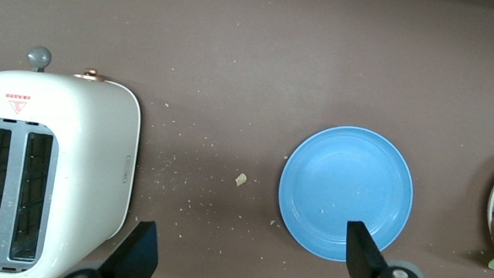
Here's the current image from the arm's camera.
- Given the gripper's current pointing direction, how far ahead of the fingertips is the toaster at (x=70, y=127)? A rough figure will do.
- 16 cm
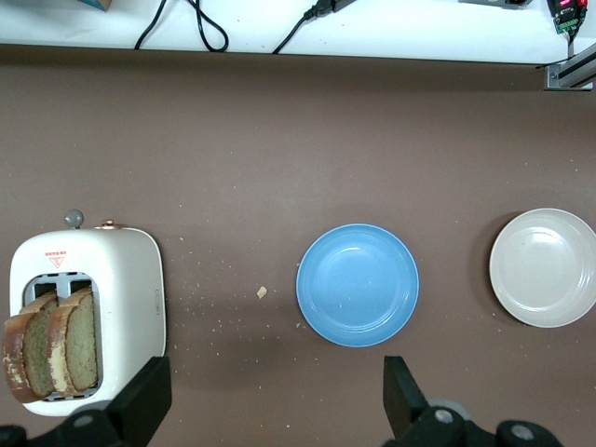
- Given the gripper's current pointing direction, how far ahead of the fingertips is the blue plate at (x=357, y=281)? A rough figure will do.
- 43 cm
